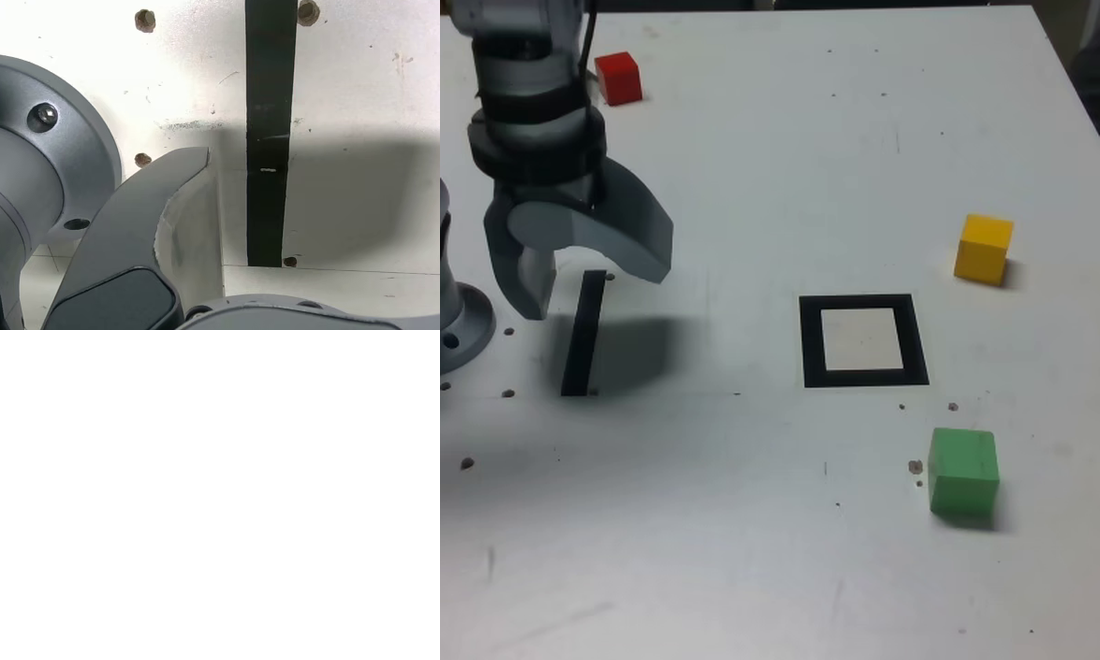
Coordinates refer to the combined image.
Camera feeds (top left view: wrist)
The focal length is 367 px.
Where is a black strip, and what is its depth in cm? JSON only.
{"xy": [268, 129], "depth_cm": 16.9}
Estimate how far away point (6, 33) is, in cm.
15.5
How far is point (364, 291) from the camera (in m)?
0.22
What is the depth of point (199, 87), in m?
0.16
